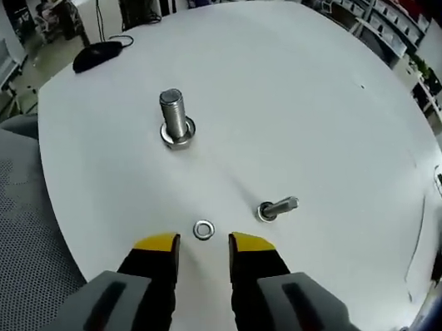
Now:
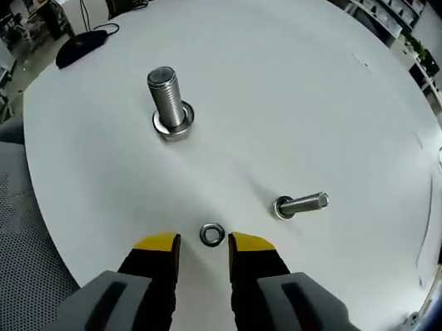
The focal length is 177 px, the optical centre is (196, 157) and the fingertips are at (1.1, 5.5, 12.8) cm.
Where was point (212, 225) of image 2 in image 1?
[204, 222]
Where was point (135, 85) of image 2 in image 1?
[145, 97]
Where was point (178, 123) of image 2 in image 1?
[181, 135]
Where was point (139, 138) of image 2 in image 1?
[147, 145]
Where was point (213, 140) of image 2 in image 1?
[210, 152]
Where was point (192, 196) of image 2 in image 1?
[189, 200]
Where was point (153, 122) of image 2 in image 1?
[160, 132]
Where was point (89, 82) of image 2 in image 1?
[104, 91]
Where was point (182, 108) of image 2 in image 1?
[185, 122]
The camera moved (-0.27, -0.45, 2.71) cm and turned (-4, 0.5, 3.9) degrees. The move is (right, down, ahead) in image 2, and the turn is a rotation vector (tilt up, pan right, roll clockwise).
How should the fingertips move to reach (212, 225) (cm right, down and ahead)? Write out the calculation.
Same point in image 1: (204, 222)
Lens distortion: small
With the camera's turn undone = (204, 222) rotated by (4, -0.5, -3.9) degrees = (206, 208)
Disparity in y = 208 - 225 = -17 px
Pixels from centre = 208 - 157 = 51 px
Depth = (focal length × move down - pixels from centre × move ahead) / disparity = (177 × (-0.45) - 51 × 2.71) / (-17) = (-79.65 - 138.21) / (-17) = -217.86 / (-17) = 12.8 cm
Right of the camera ≈ 1.2 cm
Down from the camera ≈ 5.3 cm
From the fingertips = (right, down, depth) - fingertips = (1.2, 5.3, 12.8) - (1.1, 5.5, 12.8) = (0.1, -0.2, 0.0) cm
If I closed now, would that point be between the fingertips? yes
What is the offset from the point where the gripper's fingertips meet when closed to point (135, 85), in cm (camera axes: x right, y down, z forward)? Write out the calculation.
Same point in image 1: (145, 97)
Lens distortion: too large to triangulate
Depth by eye ≈ 18.7 cm
Right of the camera ≈ -7.3 cm
Down from the camera ≈ -8.5 cm
From the fingertips = (right, down, depth) - fingertips = (-7.3, -8.5, 18.7) - (1.1, 5.5, 12.8) = (-8.4, -14.0, 5.9) cm
If I closed now, would that point be between the fingertips? no
